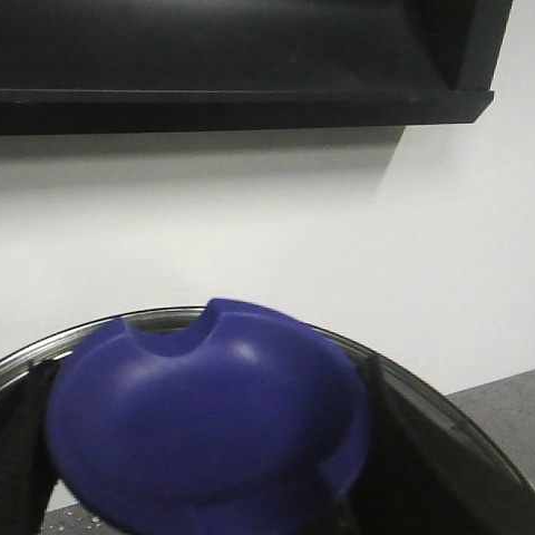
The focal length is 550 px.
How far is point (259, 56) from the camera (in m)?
0.346
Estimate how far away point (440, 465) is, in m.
0.072
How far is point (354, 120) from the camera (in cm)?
37.2
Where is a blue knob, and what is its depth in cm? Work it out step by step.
Pixel: (223, 426)
Edges: (47, 417), (369, 417)
Apparent size = 369 - 47 = 322 px
True size ~ 5.1 cm
Distance = focal length * true size / apparent size = 550 * 5.1 / 322 = 8.7 cm
